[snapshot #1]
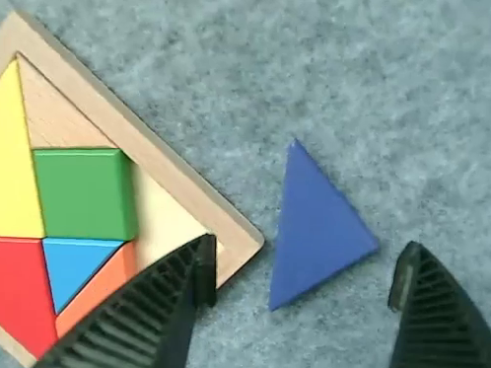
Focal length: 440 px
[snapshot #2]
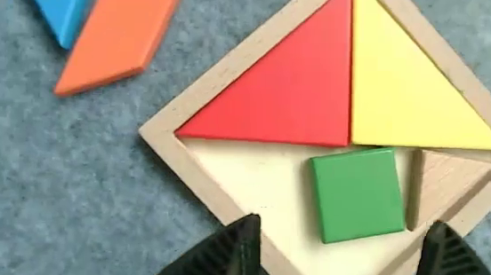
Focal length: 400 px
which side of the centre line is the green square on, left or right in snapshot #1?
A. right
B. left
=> B.
